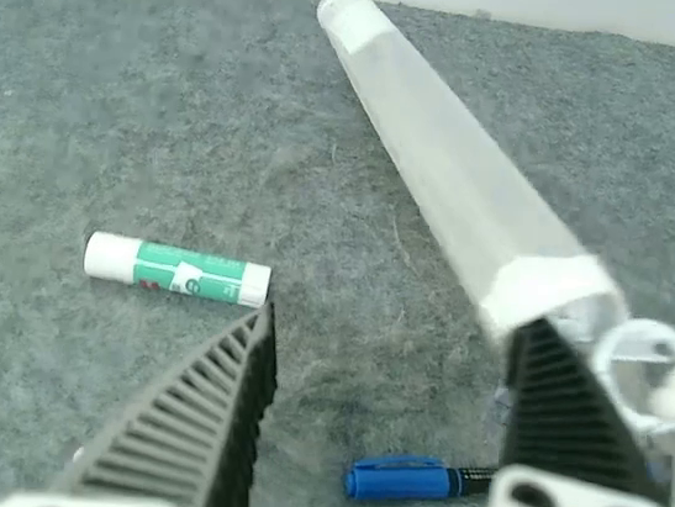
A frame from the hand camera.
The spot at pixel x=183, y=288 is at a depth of 23.8 cm.
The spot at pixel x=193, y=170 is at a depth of 28.1 cm.
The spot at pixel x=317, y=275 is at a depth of 25.5 cm.
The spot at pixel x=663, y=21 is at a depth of 41.0 cm.
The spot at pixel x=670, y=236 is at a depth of 29.9 cm.
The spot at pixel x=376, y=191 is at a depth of 28.8 cm.
